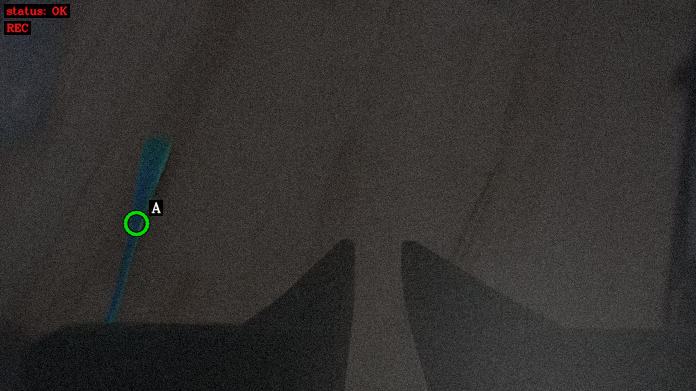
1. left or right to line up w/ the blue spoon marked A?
With the gripper as reference, the blue spoon marked A sits to the left.
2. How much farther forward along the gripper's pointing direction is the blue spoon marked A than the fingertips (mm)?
For the fingertips to be even with the blue spoon marked A, the arm must advance 124 mm.
